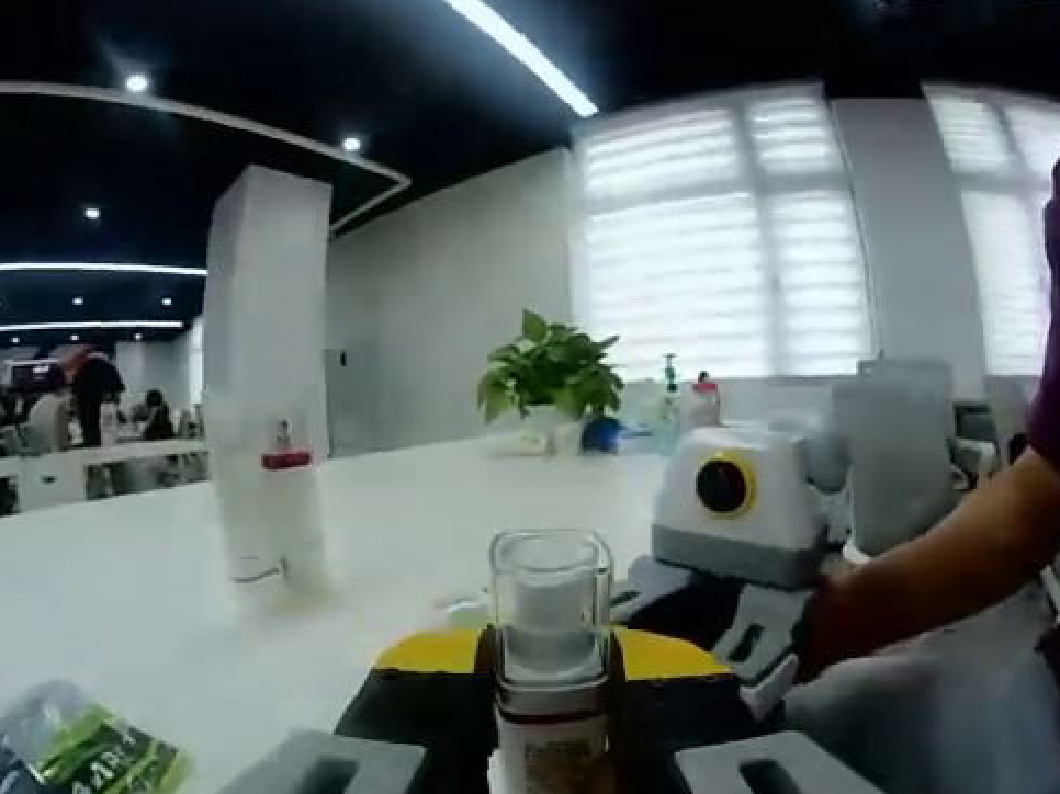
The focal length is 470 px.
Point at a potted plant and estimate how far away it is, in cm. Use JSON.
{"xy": [558, 373], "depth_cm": 117.7}
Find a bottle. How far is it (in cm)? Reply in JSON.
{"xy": [549, 788], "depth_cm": 8.5}
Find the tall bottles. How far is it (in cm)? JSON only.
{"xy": [271, 505], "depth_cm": 32.3}
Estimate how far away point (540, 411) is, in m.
1.214
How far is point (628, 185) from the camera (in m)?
2.556
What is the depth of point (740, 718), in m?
0.062
